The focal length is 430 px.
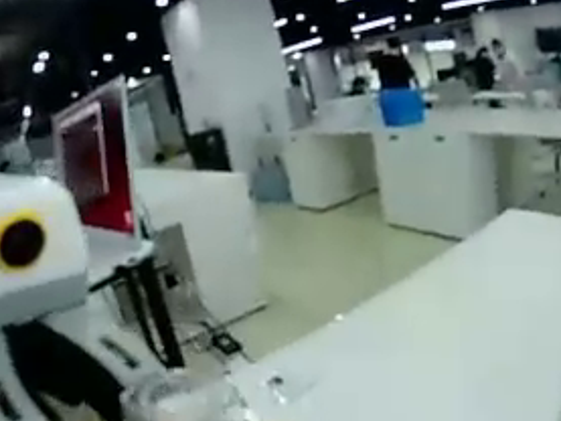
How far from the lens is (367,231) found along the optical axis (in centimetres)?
314.2

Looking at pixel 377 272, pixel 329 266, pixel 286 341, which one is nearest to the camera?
pixel 286 341

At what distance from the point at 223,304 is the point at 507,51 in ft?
16.979

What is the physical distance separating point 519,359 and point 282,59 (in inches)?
185.32

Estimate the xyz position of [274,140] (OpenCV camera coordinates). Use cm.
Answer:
(-4.8, -70.0, 423.8)

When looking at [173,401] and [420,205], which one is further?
[420,205]

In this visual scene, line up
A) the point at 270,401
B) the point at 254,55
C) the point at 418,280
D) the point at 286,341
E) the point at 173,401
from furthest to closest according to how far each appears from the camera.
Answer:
the point at 254,55 → the point at 286,341 → the point at 418,280 → the point at 270,401 → the point at 173,401

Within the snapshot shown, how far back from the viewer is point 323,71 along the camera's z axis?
17.525 feet

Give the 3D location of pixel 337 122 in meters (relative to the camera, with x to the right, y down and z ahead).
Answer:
(0.499, -0.746, 3.556)

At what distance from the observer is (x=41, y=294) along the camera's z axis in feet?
0.517

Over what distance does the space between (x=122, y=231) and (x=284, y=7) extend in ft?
17.086

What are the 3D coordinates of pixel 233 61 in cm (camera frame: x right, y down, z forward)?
(-45.9, -165.3, 449.2)

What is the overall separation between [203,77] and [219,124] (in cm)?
56.1

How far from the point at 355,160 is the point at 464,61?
2595 mm

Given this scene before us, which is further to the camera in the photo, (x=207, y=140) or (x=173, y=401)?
(x=207, y=140)

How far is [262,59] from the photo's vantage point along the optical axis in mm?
4636

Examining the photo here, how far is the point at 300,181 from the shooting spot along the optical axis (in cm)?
387.0

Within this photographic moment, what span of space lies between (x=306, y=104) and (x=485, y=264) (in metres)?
3.425

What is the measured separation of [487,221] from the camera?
2638 millimetres

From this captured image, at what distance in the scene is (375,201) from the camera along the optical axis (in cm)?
382.8

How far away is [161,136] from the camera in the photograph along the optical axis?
17.567ft

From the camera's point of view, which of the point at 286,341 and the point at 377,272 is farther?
the point at 377,272

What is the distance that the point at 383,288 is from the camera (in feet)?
7.407
